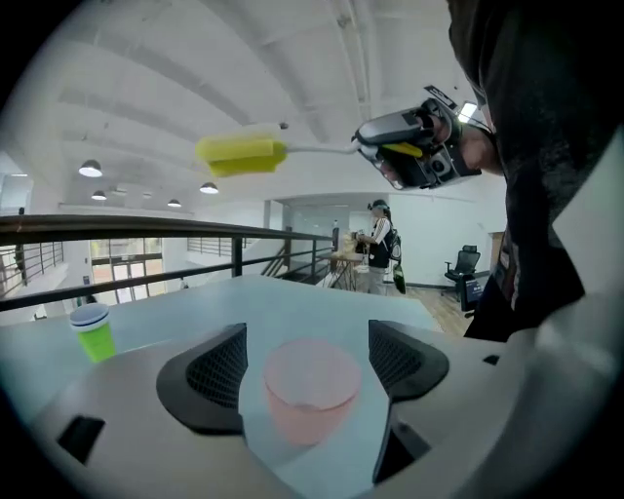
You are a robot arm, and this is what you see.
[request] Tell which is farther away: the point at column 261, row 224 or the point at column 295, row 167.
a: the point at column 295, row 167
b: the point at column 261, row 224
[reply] b: the point at column 261, row 224
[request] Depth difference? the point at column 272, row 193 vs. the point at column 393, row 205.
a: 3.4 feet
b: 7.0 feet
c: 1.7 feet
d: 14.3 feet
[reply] a: 3.4 feet
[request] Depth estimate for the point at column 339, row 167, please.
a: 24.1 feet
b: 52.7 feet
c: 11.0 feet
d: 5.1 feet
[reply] c: 11.0 feet
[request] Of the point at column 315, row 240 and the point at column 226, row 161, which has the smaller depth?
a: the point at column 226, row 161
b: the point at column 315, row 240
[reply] a: the point at column 226, row 161
